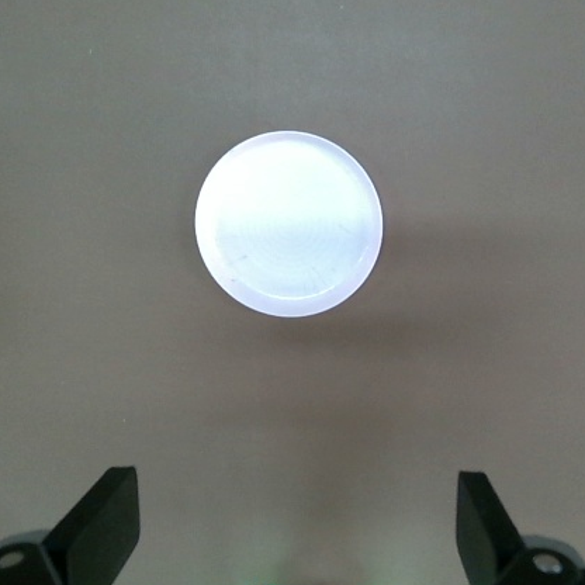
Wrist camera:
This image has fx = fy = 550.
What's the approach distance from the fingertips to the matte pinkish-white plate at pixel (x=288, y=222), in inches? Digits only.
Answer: 15.8
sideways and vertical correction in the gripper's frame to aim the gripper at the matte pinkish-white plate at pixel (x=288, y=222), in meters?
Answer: left 0.035, then up 0.078
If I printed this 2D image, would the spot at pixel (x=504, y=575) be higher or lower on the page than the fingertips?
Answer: lower
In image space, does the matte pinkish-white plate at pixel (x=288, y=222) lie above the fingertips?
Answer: yes
